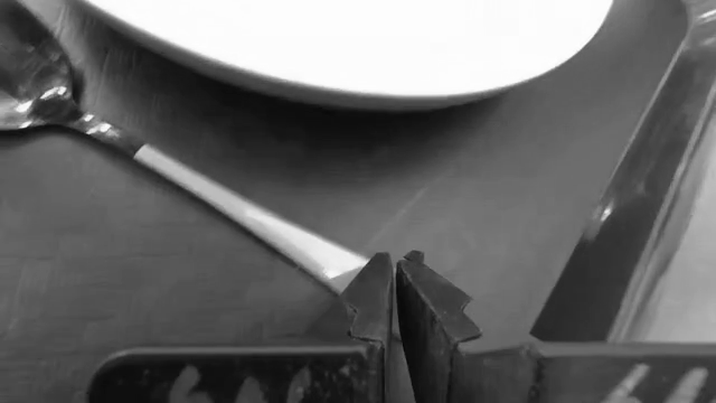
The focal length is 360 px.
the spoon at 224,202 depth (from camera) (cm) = 12
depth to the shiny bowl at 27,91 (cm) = 11
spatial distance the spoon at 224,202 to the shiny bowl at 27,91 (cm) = 7
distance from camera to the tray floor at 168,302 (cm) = 10
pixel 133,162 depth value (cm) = 12
